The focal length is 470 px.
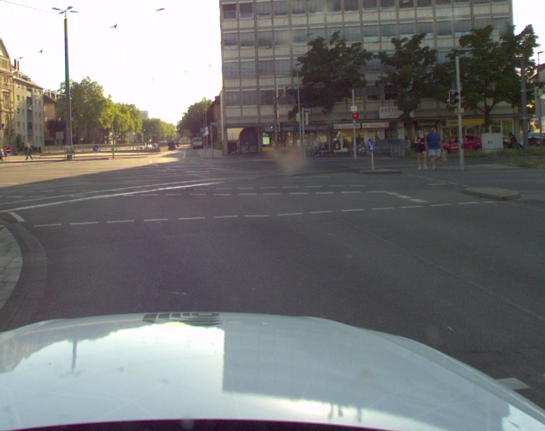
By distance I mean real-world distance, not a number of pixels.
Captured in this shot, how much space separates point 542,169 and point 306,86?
1245 inches

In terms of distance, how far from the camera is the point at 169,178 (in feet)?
62.3

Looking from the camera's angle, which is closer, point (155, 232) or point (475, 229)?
point (155, 232)

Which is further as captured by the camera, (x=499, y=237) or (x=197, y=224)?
(x=197, y=224)

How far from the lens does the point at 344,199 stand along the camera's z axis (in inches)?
482

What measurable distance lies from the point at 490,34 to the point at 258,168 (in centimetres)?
3038

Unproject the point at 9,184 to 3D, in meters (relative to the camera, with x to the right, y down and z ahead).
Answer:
(-10.41, -1.04, 17.17)

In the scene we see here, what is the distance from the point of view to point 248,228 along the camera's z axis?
27.5ft

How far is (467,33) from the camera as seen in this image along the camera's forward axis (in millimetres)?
50414

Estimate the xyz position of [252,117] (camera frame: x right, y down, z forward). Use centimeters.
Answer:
(-223, -1014, 4906)

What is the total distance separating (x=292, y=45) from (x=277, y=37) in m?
1.74

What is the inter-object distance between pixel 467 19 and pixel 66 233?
5149 cm

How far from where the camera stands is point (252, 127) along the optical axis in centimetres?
5362

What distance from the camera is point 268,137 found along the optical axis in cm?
4961

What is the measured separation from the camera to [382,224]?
901cm

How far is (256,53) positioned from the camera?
48.0 metres

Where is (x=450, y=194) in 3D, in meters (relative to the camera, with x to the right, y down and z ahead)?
(4.33, -0.62, 13.10)

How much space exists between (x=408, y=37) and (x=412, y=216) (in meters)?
39.8

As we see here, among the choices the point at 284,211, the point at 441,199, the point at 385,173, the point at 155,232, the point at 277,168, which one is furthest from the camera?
the point at 277,168

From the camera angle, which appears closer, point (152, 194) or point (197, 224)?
point (197, 224)

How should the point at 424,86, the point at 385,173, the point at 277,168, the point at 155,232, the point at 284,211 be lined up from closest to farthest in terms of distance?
the point at 155,232 < the point at 284,211 < the point at 385,173 < the point at 277,168 < the point at 424,86

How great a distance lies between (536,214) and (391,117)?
4006 centimetres

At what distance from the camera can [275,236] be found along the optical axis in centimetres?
775
